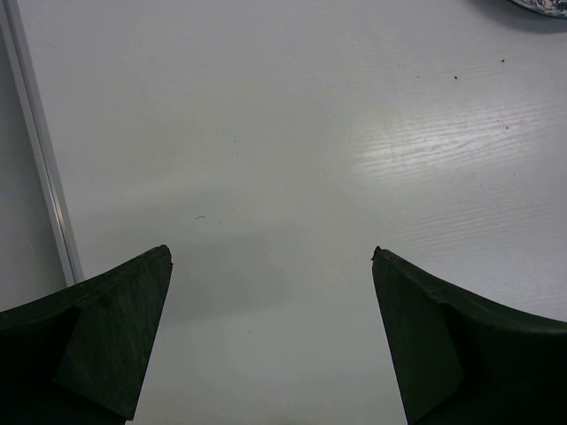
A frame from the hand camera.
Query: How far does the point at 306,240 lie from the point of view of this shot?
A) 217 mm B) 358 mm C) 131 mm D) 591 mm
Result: B
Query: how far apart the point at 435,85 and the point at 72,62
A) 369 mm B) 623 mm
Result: A
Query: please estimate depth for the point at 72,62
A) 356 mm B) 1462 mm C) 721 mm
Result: A
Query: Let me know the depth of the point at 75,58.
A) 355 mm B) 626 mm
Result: A
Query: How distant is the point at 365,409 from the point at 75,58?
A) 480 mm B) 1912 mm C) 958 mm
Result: A
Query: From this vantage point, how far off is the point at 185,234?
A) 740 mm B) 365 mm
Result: B
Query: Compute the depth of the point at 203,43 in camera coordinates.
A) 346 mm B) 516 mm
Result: A
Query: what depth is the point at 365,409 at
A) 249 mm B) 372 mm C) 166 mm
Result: B
